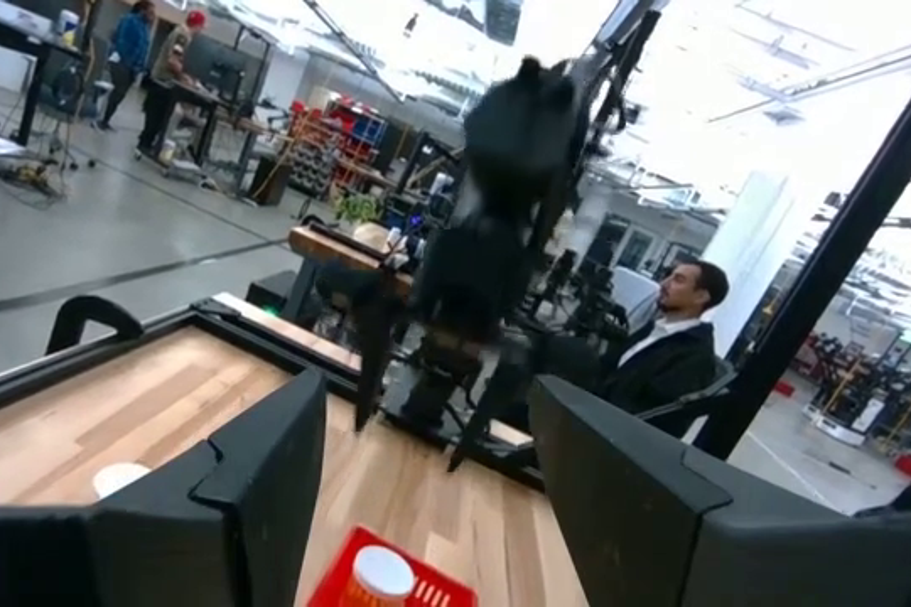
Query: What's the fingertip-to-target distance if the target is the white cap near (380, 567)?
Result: approx. 13.2 in
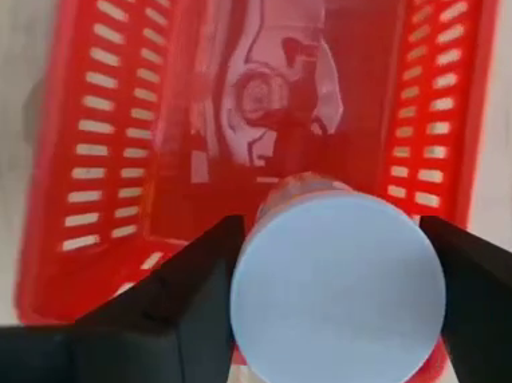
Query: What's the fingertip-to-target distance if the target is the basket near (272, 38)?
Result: approx. 3.5 in
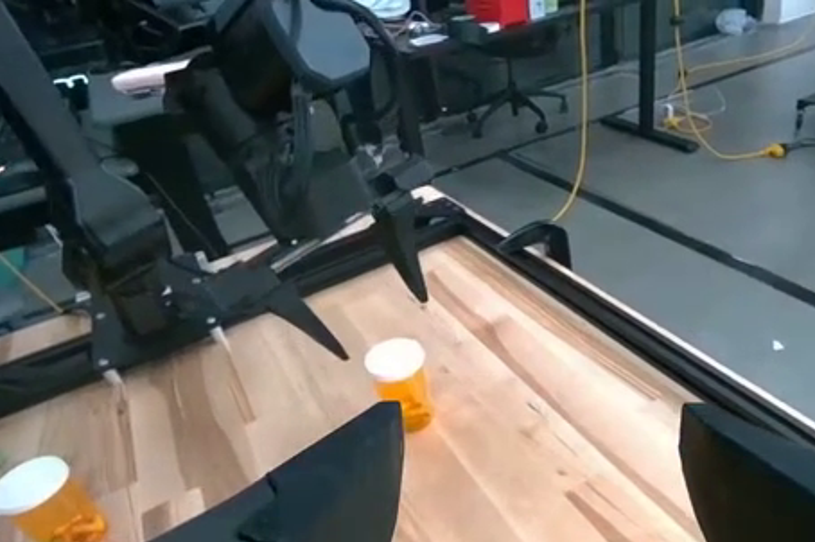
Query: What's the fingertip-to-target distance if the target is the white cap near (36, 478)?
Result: approx. 17.4 in
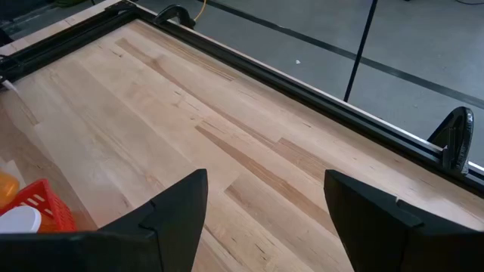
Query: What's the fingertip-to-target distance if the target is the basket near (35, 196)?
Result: approx. 12.0 in
